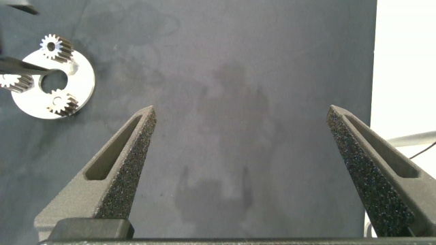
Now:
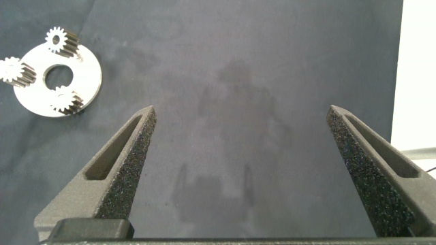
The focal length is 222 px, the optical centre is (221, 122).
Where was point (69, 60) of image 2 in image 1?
[64, 65]
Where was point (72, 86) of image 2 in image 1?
[67, 89]
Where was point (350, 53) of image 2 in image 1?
[329, 46]
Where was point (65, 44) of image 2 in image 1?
[60, 51]
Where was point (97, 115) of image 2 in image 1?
[92, 115]
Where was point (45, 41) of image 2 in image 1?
[40, 47]
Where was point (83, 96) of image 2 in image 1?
[78, 98]
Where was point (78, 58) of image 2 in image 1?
[72, 63]
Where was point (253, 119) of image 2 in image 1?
[240, 112]
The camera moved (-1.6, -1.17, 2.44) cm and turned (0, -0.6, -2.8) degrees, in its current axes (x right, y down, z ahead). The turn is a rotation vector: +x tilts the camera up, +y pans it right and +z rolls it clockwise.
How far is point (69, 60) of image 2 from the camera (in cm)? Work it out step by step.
Match in image 1: (64, 65)
Lens distortion: small
With the camera's turn undone = (64, 65) rotated by (0, 0.6, 2.8) degrees = (70, 58)
Shift in y = 58 - 60 = -2 px, too small to triangulate
Estimated depth ≈ 38.4 cm
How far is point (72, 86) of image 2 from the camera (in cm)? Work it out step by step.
Match in image 1: (67, 89)
Lens distortion: small
With the camera's turn undone = (67, 89) rotated by (0, 0.6, 2.8) degrees = (72, 82)
Shift in y = 82 - 86 = -4 px, too small to triangulate
Estimated depth ≈ 37.4 cm
